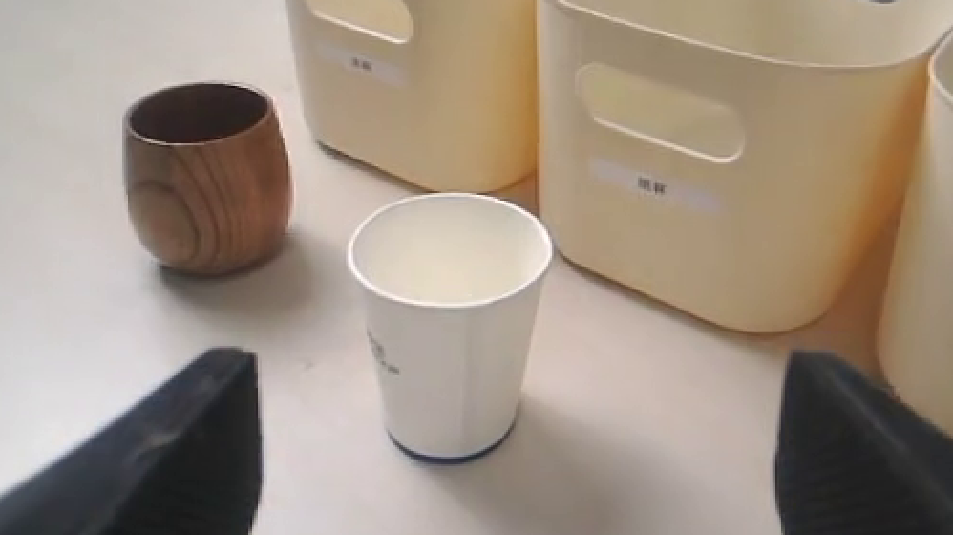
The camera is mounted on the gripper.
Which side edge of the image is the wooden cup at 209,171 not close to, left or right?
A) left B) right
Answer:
B)
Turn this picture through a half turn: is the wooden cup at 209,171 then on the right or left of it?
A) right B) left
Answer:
A)
